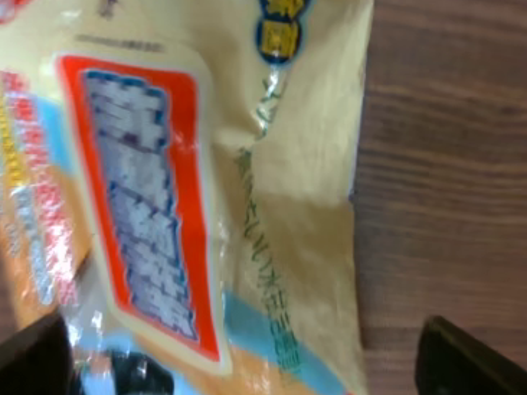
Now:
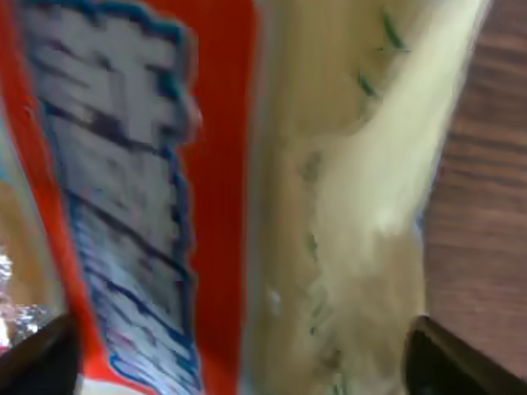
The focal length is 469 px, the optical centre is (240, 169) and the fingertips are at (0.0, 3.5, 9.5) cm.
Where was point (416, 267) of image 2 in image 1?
[348, 229]
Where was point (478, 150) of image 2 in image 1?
[386, 161]
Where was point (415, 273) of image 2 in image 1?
[346, 232]
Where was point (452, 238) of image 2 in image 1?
[374, 221]
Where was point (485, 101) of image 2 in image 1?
[387, 128]
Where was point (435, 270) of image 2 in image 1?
[364, 243]
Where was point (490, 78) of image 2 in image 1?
[389, 113]
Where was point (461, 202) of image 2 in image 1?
[377, 196]
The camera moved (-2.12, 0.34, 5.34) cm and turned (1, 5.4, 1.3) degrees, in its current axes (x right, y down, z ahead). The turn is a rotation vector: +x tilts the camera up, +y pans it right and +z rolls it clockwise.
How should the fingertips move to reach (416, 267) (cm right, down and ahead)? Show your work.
Match in image 1: (348, 229)
Lens distortion: small
Without the rotation = (348, 229) rotated by (-1, -5.4, -1.3) degrees = (304, 234)
Shift in x = 304 − 416 = -112 px
Pixels from centre = 304 − 240 = 64 px
Depth = (focal length × move right − pixels from centre × move ahead) ÷ shift = (469 × (-2.12) − 64 × 5.34) ÷ (-112) = (-994.28 − 341.76) ÷ (-112) = -1336.04 ÷ (-112) = 11.9 cm
Right of the camera = (x − centre x) × depth ÷ focal length = (416 − 240) × 11.9 ÷ 469 = 4.5 cm
Down from the camera = (y − centre y) × depth ÷ focal length = (267 − 169) × 11.9 ÷ 469 = 2.5 cm
Offset = (right, down, depth) − fingertips = (4.5, 2.5, 11.9) − (0.0, 3.5, 9.5) = (4.5, -1.0, 2.4) cm
Between the fingers? no
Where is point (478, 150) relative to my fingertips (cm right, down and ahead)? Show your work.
Match in image 1: (386, 161)
Lens distortion: small
Without the rotation = (386, 161) rotated by (-1, -5.4, -1.3) degrees = (339, 167)
Shift in x = 339 − 478 = -139 px
Pixels from centre = 339 − 240 = 99 px
Depth = (focal length × move right − pixels from centre × move ahead) ÷ shift = (469 × (-2.12) − 99 × 5.34) ÷ (-139) = (-994.28 − 528.66) ÷ (-139) = -1522.94 ÷ (-139) = 11.0 cm
Right of the camera = (x − centre x) × depth ÷ focal length = (478 − 240) × 11.0 ÷ 469 = 5.6 cm
Down from the camera = (y − centre y) × depth ÷ focal length = (150 − 169) × 11.0 ÷ 469 = -0.4 cm
Offset = (right, down, depth) − fingertips = (5.6, -0.4, 11.0) − (0.0, 3.5, 9.5) = (5.6, -3.9, 1.5) cm
Between the fingers? no
